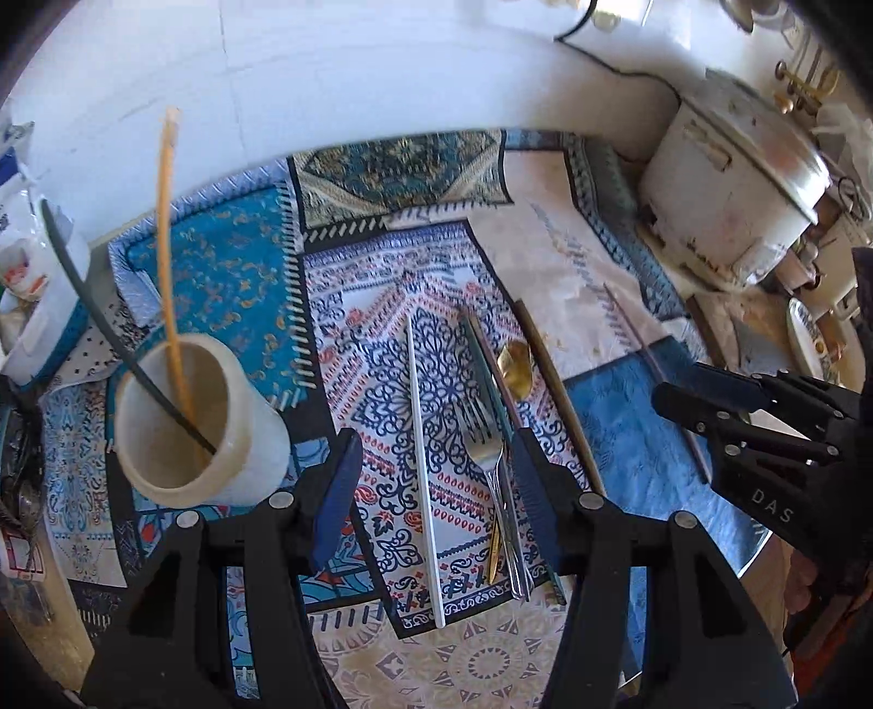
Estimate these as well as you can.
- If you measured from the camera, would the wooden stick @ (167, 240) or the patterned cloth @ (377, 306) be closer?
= wooden stick
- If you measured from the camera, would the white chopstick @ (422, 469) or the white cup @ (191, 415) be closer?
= white cup
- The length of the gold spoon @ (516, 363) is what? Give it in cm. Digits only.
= 4.5
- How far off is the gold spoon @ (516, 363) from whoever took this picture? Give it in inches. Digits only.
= 9.9
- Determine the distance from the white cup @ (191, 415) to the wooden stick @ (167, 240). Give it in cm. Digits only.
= 9.8
